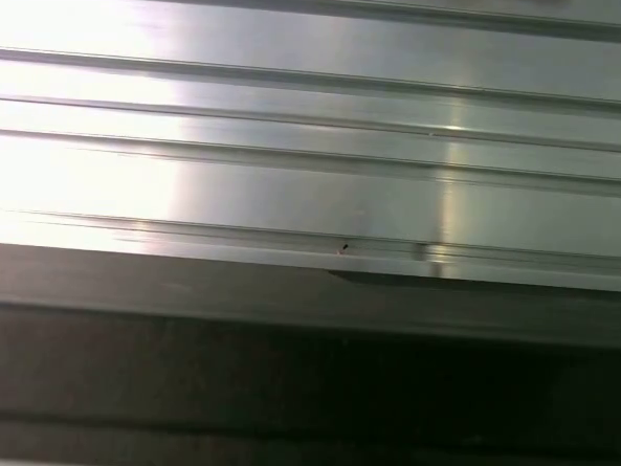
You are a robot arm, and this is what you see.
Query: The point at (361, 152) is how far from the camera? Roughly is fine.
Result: 21 centimetres
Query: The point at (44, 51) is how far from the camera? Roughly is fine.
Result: 20 centimetres
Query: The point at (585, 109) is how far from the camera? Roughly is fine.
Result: 21 centimetres
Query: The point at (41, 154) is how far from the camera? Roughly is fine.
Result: 20 centimetres
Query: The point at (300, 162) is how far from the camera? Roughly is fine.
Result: 21 centimetres
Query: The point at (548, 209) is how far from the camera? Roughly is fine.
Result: 22 centimetres
